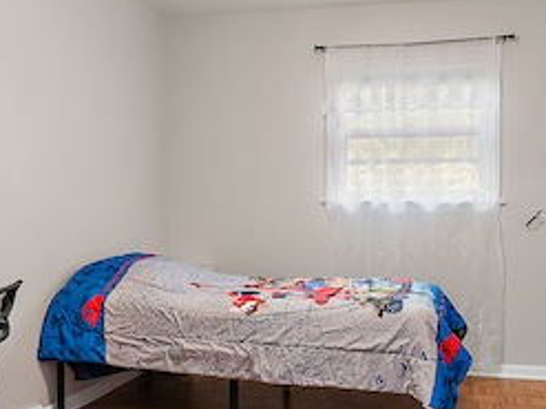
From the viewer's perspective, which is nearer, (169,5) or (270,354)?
(270,354)

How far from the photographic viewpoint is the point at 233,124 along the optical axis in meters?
4.92

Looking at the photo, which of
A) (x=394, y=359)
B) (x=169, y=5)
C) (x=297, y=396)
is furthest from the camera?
(x=169, y=5)

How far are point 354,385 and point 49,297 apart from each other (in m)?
1.85

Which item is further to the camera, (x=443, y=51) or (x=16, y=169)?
(x=443, y=51)

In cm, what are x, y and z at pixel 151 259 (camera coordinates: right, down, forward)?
(-77, 36, 409)

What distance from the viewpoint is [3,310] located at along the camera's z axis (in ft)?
8.44

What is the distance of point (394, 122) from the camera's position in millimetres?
4450

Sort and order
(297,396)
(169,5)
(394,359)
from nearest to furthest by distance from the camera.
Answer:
1. (394,359)
2. (297,396)
3. (169,5)

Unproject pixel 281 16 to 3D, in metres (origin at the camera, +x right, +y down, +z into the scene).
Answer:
(0.09, -1.47, 4.80)

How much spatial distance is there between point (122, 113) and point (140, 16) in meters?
0.80

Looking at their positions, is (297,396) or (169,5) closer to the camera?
(297,396)

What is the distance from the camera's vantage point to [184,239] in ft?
16.5

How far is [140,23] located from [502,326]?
11.3 ft

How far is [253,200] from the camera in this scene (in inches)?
192

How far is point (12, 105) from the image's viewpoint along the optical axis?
3388 millimetres

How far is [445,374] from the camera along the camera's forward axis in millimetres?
3028

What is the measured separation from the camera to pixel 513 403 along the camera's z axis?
3.76 meters

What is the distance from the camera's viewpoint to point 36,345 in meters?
3.63

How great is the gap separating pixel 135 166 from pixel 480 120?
8.27 ft

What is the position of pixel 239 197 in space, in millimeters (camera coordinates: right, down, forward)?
(-240, -54, 4911)

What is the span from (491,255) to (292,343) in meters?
1.85

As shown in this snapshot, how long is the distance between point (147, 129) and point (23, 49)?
139 cm
